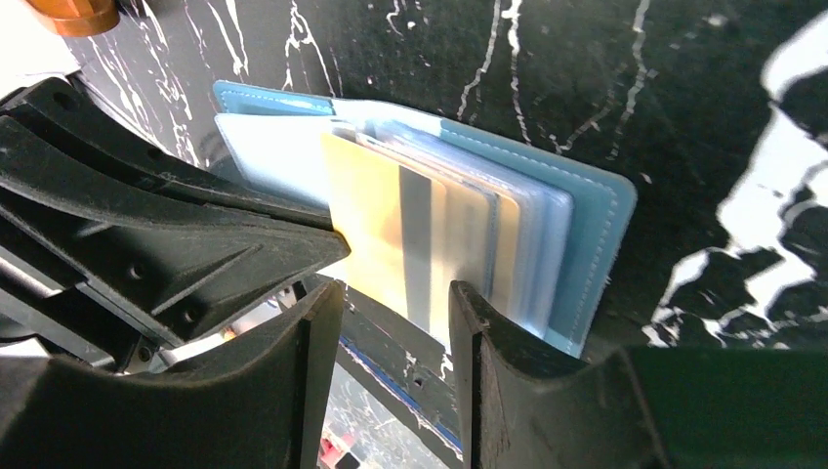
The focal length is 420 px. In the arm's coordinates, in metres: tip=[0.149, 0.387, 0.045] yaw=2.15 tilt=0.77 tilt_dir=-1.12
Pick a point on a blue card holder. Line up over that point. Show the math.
Blue card holder: at (601, 192)
Where the gripper would land: (423, 264)
Gap right in the image ≈ 0.048 m
Gap up in the image ≈ 0.053 m
Image right, in the arm's axes = (cos(yaw), sin(yaw)) = (cos(2.15), sin(2.15)) = (-0.547, 0.837)
Image up, in the arm's axes = (-sin(yaw), cos(yaw)) = (-0.837, -0.547)
Move = gap right × image right + gap up × image up = 0.048 × (-0.547, 0.837) + 0.053 × (-0.837, -0.547) = (-0.071, 0.011) m
New position = tip + move = (0.149, 0.387) + (-0.071, 0.011) = (0.078, 0.398) m
Length of the move = √((-0.071)² + 0.011²) = 0.072 m
Lined up to begin with (within 0.02 m)? 0.072 ≥ 0.02, so no
